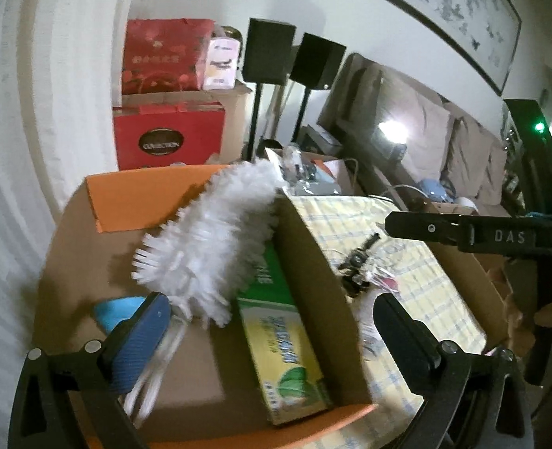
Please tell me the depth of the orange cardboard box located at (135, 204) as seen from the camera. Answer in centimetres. Estimated at 27.5 cm.
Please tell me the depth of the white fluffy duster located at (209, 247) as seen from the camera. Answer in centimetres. Estimated at 20.0 cm.
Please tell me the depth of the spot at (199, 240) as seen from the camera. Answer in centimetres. Estimated at 19.7 cm.
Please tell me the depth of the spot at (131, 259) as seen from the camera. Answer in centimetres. Estimated at 26.6 cm.
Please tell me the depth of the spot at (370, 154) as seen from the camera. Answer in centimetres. Estimated at 80.6 cm.
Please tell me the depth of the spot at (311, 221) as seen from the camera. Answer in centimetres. Estimated at 40.0 cm.
